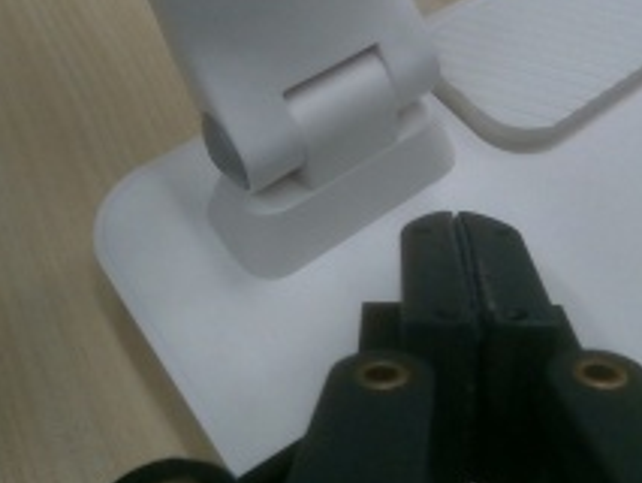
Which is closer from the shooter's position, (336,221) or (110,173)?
(336,221)

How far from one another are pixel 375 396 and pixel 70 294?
0.093 metres

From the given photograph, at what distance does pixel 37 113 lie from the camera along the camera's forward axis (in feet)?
0.551

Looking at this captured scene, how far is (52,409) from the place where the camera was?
0.127 m

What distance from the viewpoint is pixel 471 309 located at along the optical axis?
77 millimetres

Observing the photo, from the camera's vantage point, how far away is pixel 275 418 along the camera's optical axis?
0.350 ft

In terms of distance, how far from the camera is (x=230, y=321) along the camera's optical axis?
0.115 meters

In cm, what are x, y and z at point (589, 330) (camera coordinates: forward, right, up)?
(10.9, 4.6, -1.5)

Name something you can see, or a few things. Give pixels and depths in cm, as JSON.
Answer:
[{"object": "hinge", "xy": [321, 119], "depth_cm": 10.2}]

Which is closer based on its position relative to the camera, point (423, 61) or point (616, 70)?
point (423, 61)

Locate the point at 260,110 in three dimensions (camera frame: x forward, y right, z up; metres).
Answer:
(0.098, -0.009, 0.019)

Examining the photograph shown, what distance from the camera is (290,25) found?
96mm

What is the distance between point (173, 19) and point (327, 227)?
0.044 meters

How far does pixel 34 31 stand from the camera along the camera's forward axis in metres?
0.185

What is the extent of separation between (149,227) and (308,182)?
1.36 inches

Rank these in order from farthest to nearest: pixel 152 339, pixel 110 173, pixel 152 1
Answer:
pixel 110 173
pixel 152 339
pixel 152 1

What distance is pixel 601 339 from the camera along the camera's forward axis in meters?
0.108

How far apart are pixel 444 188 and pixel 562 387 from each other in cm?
6.7
